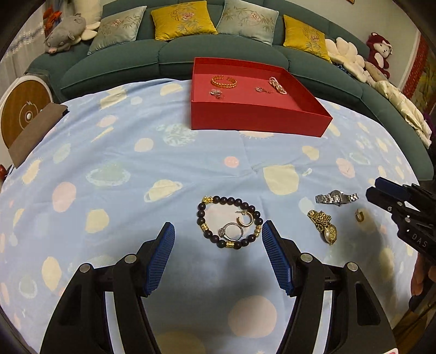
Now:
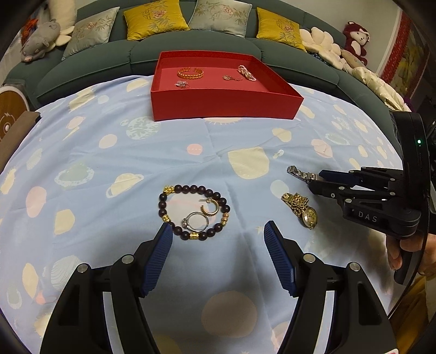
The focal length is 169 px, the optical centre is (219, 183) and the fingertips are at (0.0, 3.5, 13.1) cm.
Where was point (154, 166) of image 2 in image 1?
[192, 175]
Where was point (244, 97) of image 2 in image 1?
[277, 114]
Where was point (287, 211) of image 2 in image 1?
[311, 227]
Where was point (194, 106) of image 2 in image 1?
[230, 118]
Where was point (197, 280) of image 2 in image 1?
[227, 284]
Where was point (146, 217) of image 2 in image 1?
[184, 224]
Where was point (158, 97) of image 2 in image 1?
[198, 107]
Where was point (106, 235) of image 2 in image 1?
[141, 238]
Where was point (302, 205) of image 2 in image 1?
[325, 222]
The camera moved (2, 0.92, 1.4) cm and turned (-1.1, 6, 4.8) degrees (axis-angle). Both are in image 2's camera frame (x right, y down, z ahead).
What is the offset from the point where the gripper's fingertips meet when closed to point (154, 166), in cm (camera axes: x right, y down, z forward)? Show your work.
Same point in image 1: (192, 175)
Lens distortion: too large to triangulate
Depth by eye: about 17.6 cm
Right of the camera: about -7.1 cm
Down from the camera: about -1.8 cm
From the fingertips = (right, down, depth) - fingertips = (-7.1, -1.8, 17.6) - (0.0, 3.5, 13.1) = (-7.1, -5.3, 4.5) cm
Would closing now pinch that exact spot? no
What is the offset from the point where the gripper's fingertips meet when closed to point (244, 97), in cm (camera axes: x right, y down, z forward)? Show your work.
Same point in image 1: (277, 114)
Lens distortion: too large to triangulate
Depth by eye: about 21.4 cm
Right of the camera: about 3.5 cm
Down from the camera: about -11.9 cm
From the fingertips = (right, down, depth) - fingertips = (3.5, -11.9, 21.4) - (0.0, 3.5, 13.1) = (3.5, -15.4, 8.3) cm
Would closing now pinch that exact spot? no
